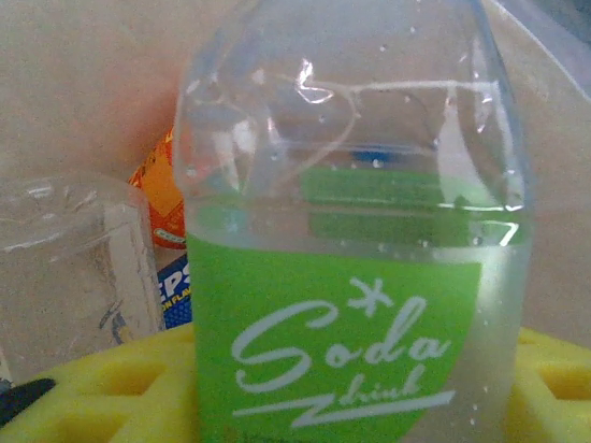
how far left-right is the orange-labelled bottle at (159, 195) relative to the hand
[centimetres] Number only. Count right as positive.
-10.0
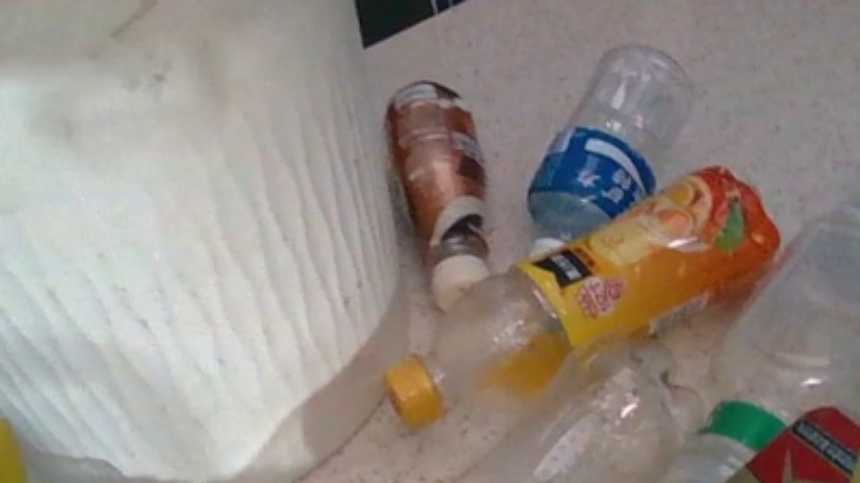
how far left-right is the brown bottle at (440, 165) relative to the hand
[centimetres] Number only. Positive means right.
0.3
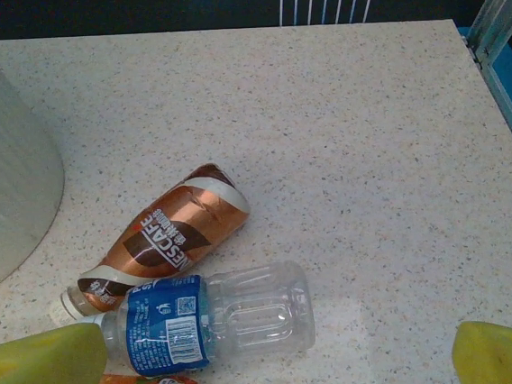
how far left-right is the brown bottle at (168, 237) relative to the hand
[centimetres] Number only. Positive means right.
-7.8
